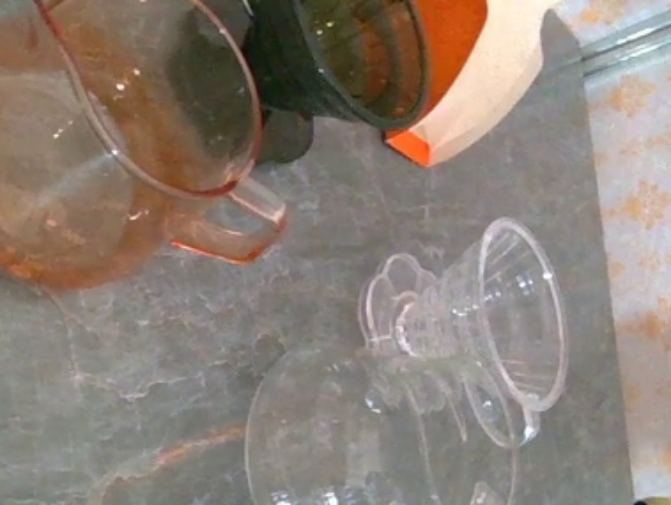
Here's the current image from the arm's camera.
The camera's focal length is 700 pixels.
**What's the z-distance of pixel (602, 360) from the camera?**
~28.0 inches

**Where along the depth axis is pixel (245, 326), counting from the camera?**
~13.3 inches

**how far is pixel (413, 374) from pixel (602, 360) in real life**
~14.1 inches

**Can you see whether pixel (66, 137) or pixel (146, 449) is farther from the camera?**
Pixel (146, 449)

